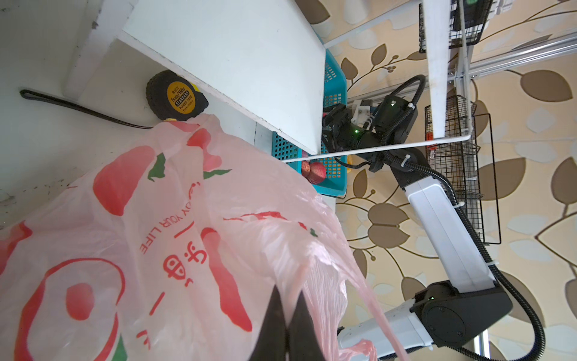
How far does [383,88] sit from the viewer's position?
784 millimetres

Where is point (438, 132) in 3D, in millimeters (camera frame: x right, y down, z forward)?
(172, -51, 230)

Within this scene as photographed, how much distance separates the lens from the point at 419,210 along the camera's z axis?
14.01 inches

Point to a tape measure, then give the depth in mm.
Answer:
(176, 97), 283 mm

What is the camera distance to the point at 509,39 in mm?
550

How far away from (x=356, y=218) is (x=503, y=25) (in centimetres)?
65.2

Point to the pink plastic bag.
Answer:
(156, 234)

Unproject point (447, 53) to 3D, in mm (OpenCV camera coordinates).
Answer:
(103, -76, 129)

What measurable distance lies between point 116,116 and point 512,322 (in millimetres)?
947

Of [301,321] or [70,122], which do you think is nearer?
[301,321]

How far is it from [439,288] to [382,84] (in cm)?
67.0

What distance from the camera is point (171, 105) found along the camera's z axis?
10.90 inches

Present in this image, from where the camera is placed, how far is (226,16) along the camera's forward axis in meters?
0.199

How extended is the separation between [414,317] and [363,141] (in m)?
0.315

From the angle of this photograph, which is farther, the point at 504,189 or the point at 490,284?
the point at 504,189

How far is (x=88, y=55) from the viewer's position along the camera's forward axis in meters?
0.151

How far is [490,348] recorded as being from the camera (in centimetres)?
53.9

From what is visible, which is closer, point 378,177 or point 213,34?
point 213,34

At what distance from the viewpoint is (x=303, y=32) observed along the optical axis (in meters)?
0.318
